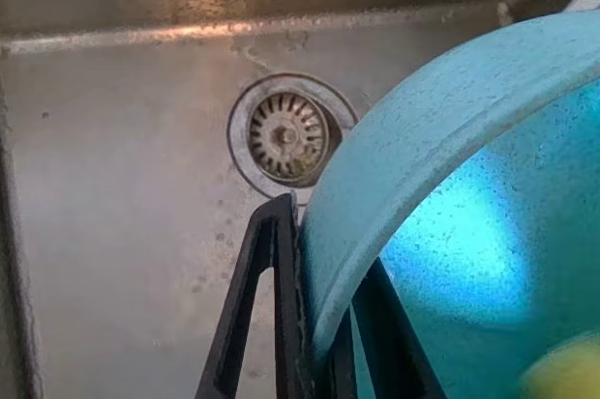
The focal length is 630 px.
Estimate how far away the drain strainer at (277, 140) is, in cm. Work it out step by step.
Physical span ≈ 9.9 cm
Edges: (251, 184), (315, 80)
Apparent span = √((315 - 251)² + (184 - 80)²) = 122 px
Depth = focal length × physical span / apparent span = 630 × 9.9 / 122 = 51.1 cm
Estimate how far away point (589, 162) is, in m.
0.139
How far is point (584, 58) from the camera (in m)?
0.082
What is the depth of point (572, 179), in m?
0.141
